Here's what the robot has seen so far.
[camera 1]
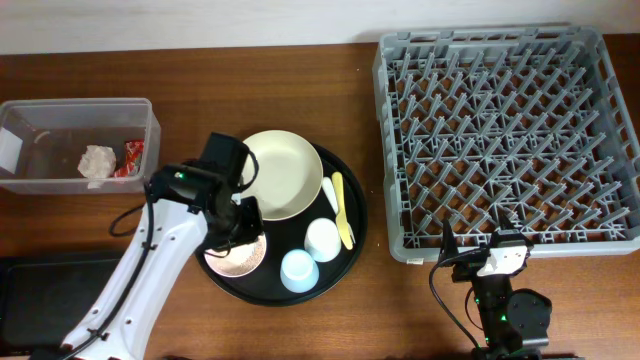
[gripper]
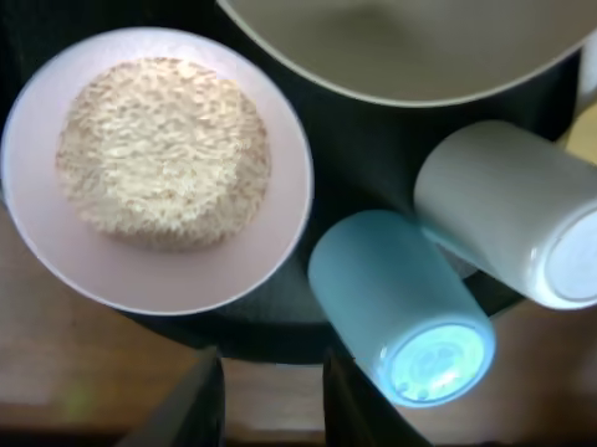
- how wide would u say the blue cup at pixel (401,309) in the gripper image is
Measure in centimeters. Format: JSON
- {"estimate_cm": 6.3}
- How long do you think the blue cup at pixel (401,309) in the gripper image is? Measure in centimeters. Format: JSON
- {"estimate_cm": 10.2}
